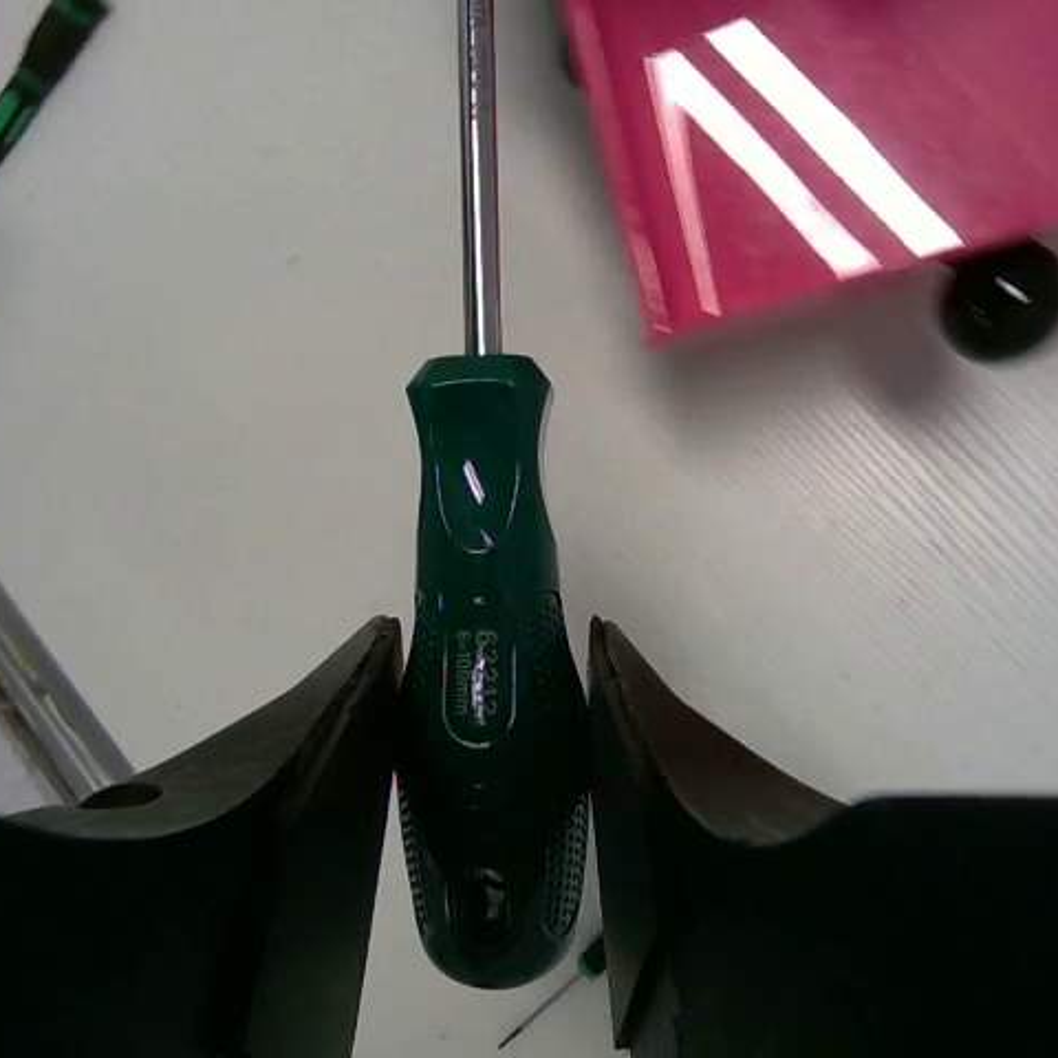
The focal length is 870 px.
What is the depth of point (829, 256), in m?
0.21
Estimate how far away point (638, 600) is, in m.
0.31
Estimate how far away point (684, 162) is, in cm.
22.1
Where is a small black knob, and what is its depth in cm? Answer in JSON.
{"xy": [1006, 296], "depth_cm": 20.4}
